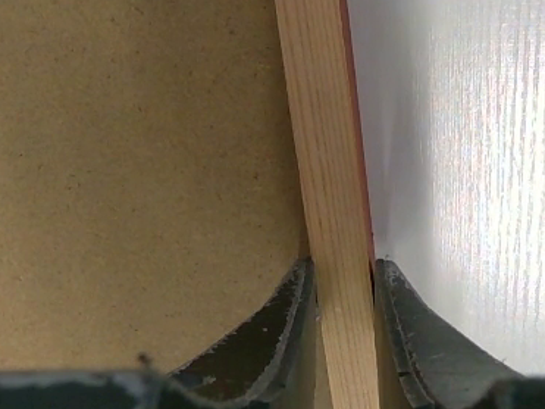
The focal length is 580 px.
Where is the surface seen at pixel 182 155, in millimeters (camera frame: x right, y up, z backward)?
(-23, 13, -156)

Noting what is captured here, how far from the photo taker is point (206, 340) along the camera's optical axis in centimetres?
17.3

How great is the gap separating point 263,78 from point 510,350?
0.099 meters

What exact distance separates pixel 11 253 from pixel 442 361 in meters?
0.139

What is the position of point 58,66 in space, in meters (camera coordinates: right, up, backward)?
(-0.055, 0.035, -0.156)

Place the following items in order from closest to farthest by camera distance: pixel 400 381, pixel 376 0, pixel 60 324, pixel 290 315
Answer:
pixel 400 381 → pixel 290 315 → pixel 376 0 → pixel 60 324

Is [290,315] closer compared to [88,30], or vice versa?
[290,315]

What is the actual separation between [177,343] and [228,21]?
0.305 ft

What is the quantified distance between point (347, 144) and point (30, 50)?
86mm

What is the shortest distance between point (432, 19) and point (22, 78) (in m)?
0.106

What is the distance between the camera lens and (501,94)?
0.134 meters

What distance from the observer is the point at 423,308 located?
0.341ft

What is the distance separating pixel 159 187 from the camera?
0.526 ft

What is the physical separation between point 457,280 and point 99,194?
100mm

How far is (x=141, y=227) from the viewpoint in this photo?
0.165 metres

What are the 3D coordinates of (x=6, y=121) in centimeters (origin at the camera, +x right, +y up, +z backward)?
(-7.0, 2.2, -16.3)

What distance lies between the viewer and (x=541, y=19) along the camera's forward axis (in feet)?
0.418

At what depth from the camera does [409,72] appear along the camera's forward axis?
0.138 m

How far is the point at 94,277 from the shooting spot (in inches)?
6.84

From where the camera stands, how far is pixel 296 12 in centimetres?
13.4

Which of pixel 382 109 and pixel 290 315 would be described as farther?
pixel 382 109

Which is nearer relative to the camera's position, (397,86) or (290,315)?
(290,315)

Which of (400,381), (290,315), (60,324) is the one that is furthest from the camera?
(60,324)
